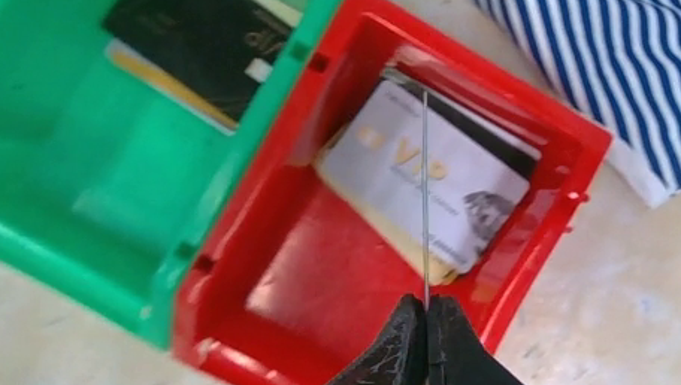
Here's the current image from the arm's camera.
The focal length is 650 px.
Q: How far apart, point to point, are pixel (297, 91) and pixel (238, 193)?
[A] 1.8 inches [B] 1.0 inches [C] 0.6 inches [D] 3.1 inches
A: [A]
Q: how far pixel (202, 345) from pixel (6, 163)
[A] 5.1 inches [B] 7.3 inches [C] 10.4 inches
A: [A]
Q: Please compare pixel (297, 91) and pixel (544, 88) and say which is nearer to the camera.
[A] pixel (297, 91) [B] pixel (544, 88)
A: [A]
